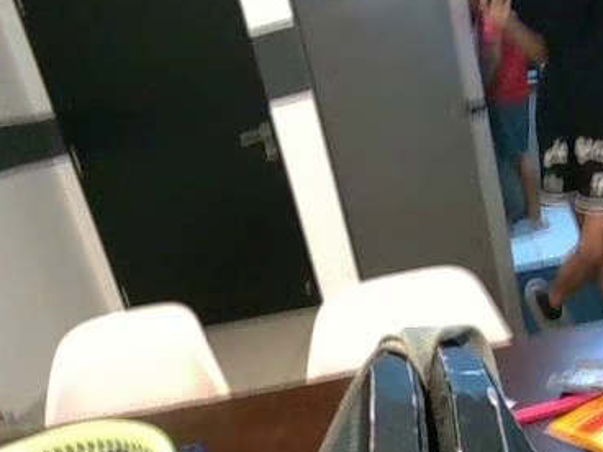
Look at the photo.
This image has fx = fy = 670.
Where along the depth axis is the surface at <392, 416>, counting from the camera? Use inches. Just the number.
Answer: 3.1
When you look at this picture and think about how far things are from the camera, which would you say is nearer, the surface at <202, 338> or the surface at <592, 411>?
Answer: surface at <592, 411>
Estimate how far from the lens the surface at <358, 387> is. Use inches. Just the number.
Answer: 3.5
Tell me the distance between the camera and the surface at <390, 438>. Use inches. Just the number.
Answer: 3.0
